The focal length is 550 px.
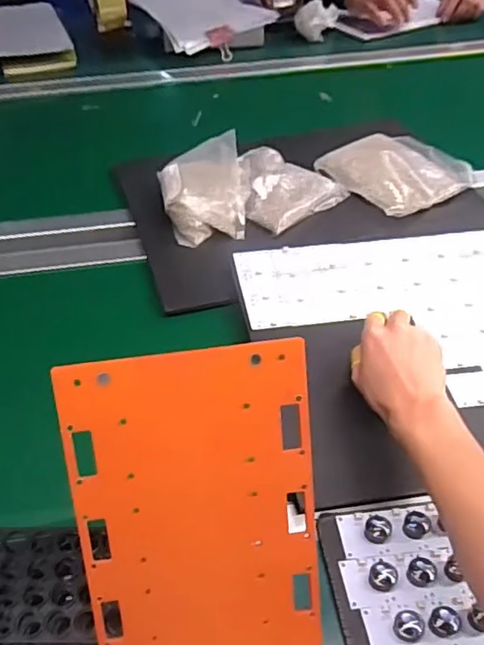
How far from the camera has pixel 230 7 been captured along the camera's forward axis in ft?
4.247

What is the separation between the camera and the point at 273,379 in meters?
0.357

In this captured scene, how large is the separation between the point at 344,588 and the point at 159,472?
0.708ft

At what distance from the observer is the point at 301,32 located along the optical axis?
50.83 inches

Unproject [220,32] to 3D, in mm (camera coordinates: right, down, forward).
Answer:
(-54, -521, 1243)

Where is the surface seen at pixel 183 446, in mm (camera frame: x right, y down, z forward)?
(-39, 83, 349)

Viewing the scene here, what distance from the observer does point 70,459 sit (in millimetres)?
333

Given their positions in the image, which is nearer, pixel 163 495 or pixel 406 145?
pixel 163 495

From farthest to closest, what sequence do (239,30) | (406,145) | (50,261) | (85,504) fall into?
1. (239,30)
2. (406,145)
3. (50,261)
4. (85,504)

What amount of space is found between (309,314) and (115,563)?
0.409 meters

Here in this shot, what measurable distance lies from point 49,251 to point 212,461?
0.553 m

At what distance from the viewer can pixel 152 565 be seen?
0.341 m

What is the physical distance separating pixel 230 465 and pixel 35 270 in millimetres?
531

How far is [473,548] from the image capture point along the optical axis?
37.8cm

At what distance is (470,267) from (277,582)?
0.525m

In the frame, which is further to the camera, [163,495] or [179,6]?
[179,6]

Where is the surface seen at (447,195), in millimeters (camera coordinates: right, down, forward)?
(278, -153, 866)

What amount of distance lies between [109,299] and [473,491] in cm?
55.6

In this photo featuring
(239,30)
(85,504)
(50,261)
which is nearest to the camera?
(85,504)

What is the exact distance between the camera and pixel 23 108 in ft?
3.434

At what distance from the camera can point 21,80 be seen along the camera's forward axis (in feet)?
3.809

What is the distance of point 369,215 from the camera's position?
81.6 centimetres

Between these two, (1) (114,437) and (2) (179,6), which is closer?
(1) (114,437)
